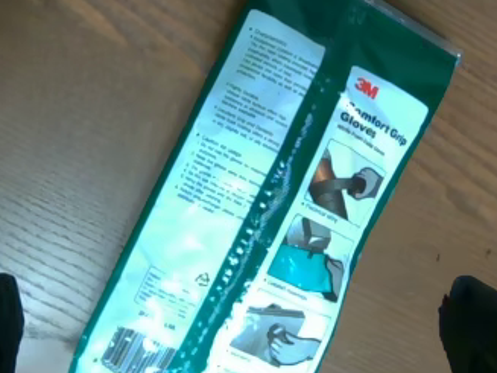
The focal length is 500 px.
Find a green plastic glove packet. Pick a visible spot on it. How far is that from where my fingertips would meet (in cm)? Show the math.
Where the fingertips would meet: pixel (223, 303), depth ≈ 9.5 cm
Green plastic glove packet: pixel (210, 331), depth ≈ 28.1 cm
Ahead = object depth - fingertip depth = 28.1 - 9.5 = 18.6 cm
Right of the fingertips ≈ -0.9 cm
Down from the fingertips ≈ 8.2 cm
Total distance = √(ahead² + right² + down²) = √(18.6² + (-0.9)² + 8.2²) = 20.3 cm
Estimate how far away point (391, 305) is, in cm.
33.9
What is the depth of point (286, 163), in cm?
28.2
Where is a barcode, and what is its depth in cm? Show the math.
Position in the image: (139, 357)
Edges: (110, 344), (163, 371)
Span in pixels = √((163 - 110)² + (371 - 344)²) = 59 px
True span ≈ 3.4 cm
Distance = focal length × true span / span in pixels = 500 × 3.4 / 59 = 28.8 cm
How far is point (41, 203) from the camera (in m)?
0.312
